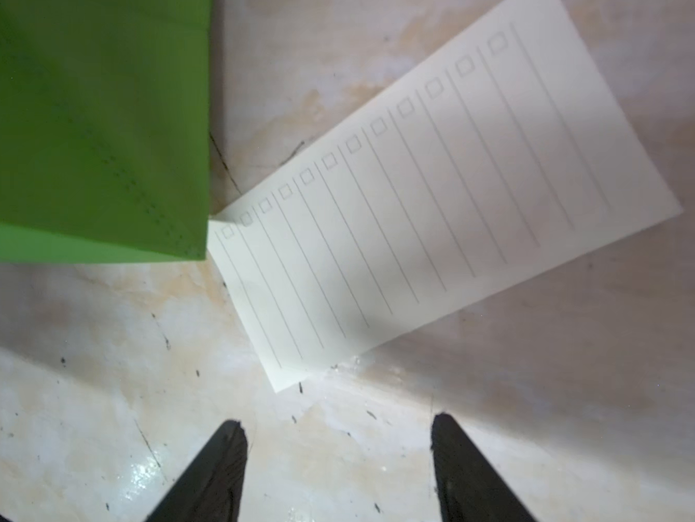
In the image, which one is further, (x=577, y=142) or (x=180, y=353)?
(x=180, y=353)

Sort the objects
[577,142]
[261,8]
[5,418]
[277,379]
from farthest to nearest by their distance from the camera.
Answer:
[5,418], [277,379], [261,8], [577,142]

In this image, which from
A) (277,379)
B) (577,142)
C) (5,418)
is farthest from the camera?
(5,418)

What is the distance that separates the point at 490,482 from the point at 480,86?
0.316 feet

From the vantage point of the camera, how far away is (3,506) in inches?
8.79

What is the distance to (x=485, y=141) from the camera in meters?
0.106

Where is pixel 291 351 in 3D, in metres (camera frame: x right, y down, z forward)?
(-0.023, 0.033, 0.140)

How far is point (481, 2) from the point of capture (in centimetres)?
10.0

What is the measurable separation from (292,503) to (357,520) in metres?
0.029

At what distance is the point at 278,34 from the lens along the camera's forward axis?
0.392 ft

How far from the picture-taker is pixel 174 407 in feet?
0.539

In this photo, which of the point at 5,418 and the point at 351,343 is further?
the point at 5,418

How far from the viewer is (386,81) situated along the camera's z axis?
4.39 inches

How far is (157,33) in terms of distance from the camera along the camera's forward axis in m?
0.104

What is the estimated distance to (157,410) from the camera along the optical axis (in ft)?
0.551

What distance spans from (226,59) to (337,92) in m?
0.047

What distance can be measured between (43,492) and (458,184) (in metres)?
0.279

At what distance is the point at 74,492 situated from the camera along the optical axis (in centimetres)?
19.8

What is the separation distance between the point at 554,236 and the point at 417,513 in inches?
4.11

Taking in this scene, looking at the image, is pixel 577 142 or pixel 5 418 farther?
pixel 5 418

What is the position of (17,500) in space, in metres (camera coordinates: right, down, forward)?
(-0.205, 0.138, 0.218)

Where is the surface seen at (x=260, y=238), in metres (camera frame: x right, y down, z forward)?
(-0.034, -0.008, 0.135)

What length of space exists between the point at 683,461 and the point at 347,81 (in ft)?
0.481
